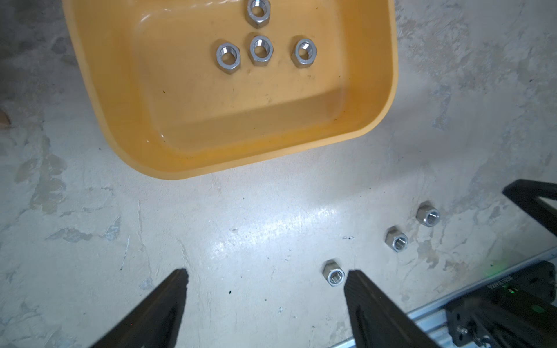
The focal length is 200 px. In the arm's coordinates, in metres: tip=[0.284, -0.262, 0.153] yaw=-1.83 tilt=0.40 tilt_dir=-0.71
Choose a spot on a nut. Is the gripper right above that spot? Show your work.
Nut: pixel (397, 239)
Spot straight below the gripper: (250, 202)
Error right in the picture ≈ 0.201 m
Error up in the picture ≈ -0.059 m
Picture right, in the arm's axes = (cos(yaw), sin(yaw)) = (cos(-1.83), sin(-1.83)) = (-0.256, -0.967)
Picture up, in the arm's axes = (-sin(yaw), cos(yaw)) = (0.967, -0.256)
Move = error right * picture right + error up * picture up = 0.201 * (-0.256, -0.967) + (-0.059) * (0.967, -0.256) = (-0.109, -0.179) m
Target = tip + move = (0.284, -0.262) + (-0.109, -0.179) = (0.175, -0.441) m
Distance to move = sqrt((-0.109)^2 + (-0.179)^2) = 0.210 m
Lined up (within 0.02 m)? 0.210 >= 0.02, so no
